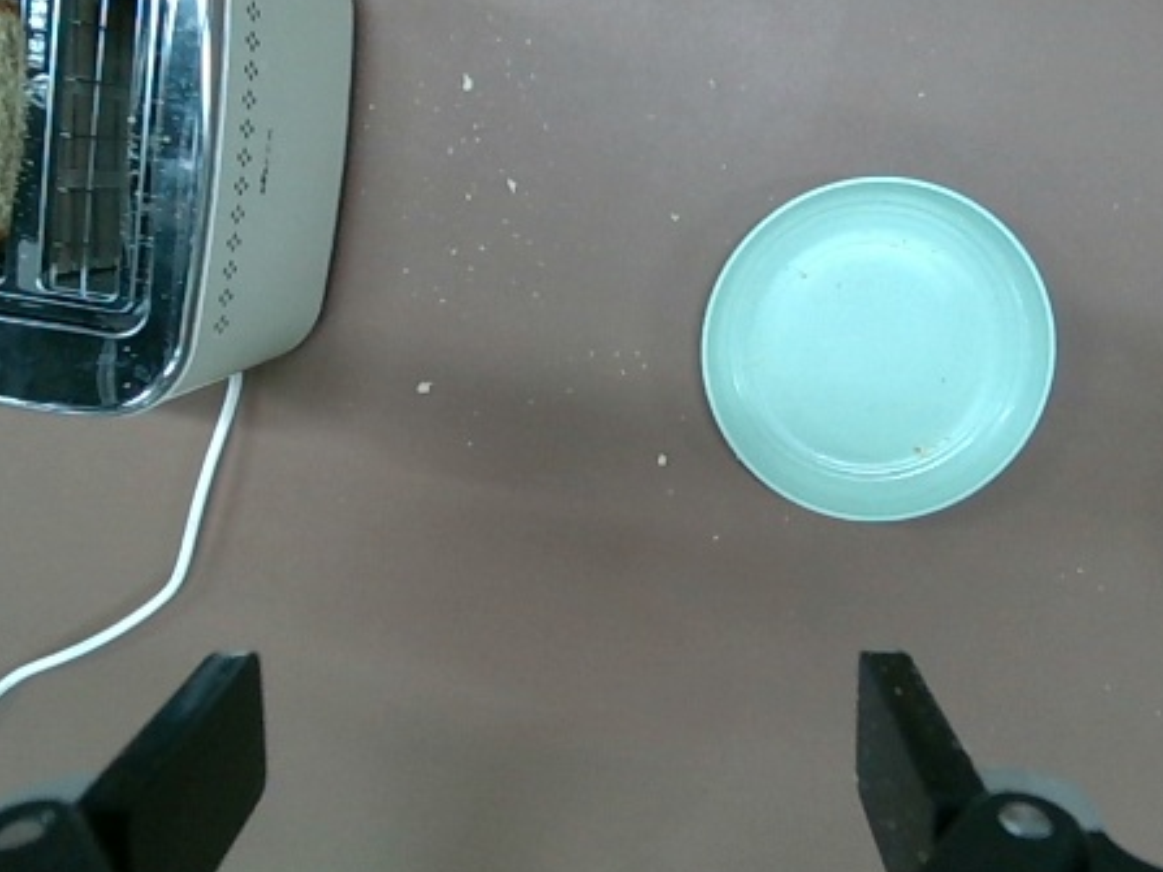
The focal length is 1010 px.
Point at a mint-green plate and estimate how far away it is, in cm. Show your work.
Location: (875, 344)
Endpoints: (703, 348), (1055, 348)
Span in the image = 1055 - 703 = 352 px
Real span ≈ 19.8 cm
Distance = focal length * real span / span in the image = 1010 * 19.8 / 352 = 56.8 cm
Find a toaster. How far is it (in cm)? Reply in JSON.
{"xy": [160, 266], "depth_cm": 43.3}
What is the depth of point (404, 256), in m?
0.608
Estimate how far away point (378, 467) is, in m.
0.624
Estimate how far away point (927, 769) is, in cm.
11.6
